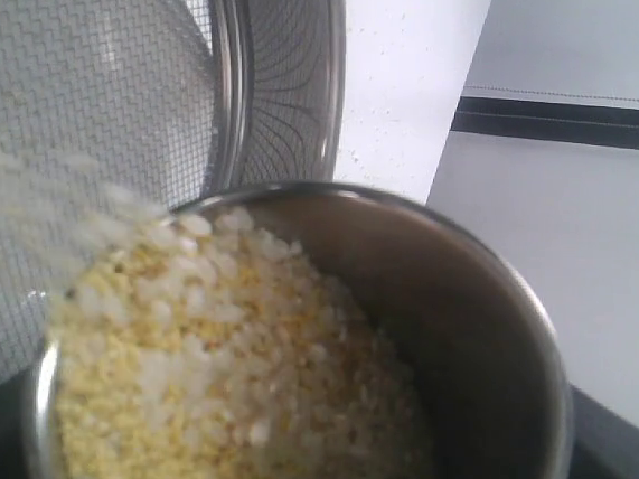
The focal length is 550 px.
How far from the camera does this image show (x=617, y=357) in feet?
2.793

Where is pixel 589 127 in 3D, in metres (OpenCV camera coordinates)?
(0.448, -0.187, 0.927)

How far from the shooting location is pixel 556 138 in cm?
95.5

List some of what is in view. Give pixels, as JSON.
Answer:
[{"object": "small steel cup", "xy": [490, 319]}]

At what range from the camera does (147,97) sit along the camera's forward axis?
0.196 m

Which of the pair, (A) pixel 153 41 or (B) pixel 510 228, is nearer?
(A) pixel 153 41

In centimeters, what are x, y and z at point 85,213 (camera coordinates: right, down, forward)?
(-7.7, -0.9, 18.1)

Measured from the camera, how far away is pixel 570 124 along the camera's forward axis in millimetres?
938

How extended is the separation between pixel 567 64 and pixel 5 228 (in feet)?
3.164

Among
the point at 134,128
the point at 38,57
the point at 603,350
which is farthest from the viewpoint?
the point at 603,350

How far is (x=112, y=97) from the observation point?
0.600ft

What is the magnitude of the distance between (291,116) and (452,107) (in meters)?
0.482

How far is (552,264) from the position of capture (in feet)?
2.994

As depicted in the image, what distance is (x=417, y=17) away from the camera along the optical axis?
0.489 metres

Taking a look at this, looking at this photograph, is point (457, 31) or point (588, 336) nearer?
point (457, 31)

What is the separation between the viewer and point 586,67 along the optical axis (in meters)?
0.917

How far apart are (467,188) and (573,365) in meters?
0.334

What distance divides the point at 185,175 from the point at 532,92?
0.871 meters
